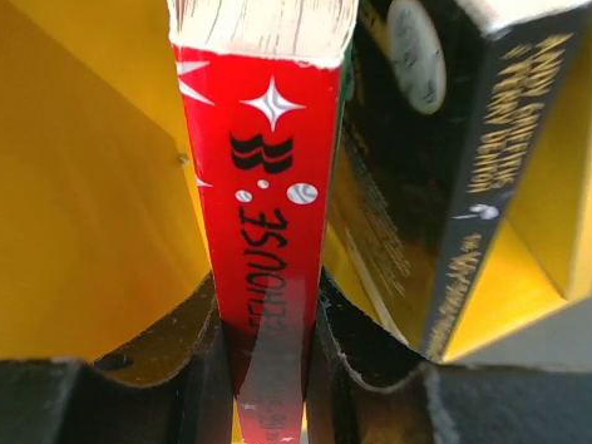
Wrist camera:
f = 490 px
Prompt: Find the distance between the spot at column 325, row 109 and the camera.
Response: I'd say 6.3cm.

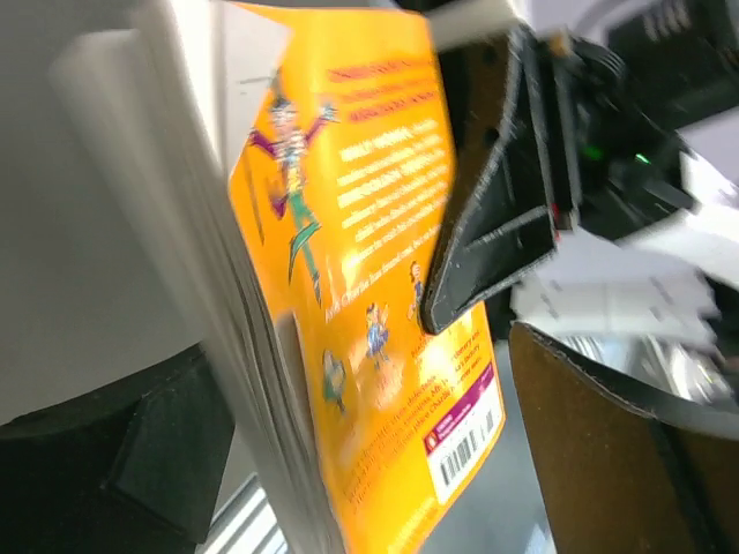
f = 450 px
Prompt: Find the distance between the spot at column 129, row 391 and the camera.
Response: I'd say 9.0cm.

